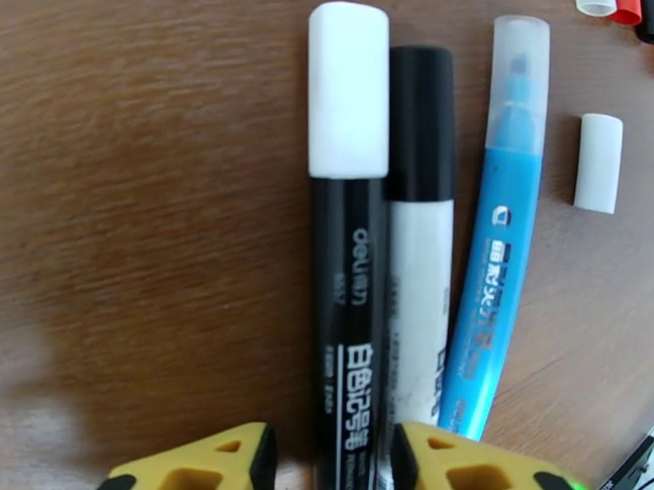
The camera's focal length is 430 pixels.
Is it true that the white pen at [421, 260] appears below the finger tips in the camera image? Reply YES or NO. NO
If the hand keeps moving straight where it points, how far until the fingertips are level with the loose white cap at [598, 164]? 5.2 cm
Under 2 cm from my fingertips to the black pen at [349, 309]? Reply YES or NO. NO
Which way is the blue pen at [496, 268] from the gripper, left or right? Right
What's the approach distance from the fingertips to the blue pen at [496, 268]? 2.4 cm
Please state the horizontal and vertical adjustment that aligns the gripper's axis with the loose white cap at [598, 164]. 8.0 cm right / 4.9 cm up
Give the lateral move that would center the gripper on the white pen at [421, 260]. 1.4 cm right
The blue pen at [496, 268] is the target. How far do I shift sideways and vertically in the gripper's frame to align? 3.6 cm right / 3.0 cm up
